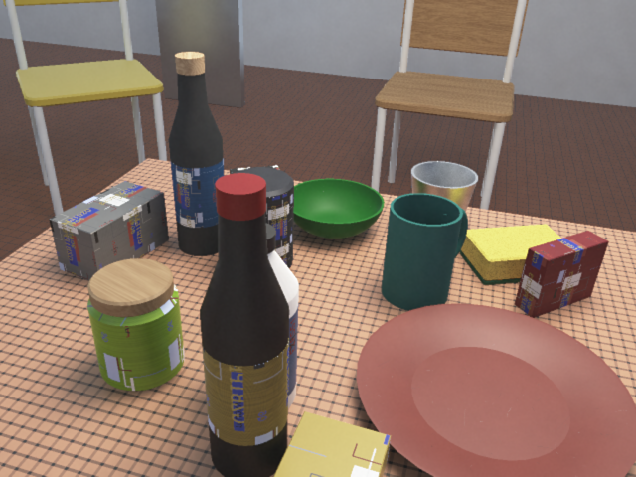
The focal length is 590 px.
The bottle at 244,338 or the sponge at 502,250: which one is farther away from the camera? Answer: sponge
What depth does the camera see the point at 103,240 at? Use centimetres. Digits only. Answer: 63.5
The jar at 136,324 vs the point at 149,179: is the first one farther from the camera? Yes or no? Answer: no
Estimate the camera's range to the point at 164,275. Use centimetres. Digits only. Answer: 50.0
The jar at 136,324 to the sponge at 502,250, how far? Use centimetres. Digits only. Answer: 41.5
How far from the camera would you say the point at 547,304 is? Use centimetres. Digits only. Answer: 62.8
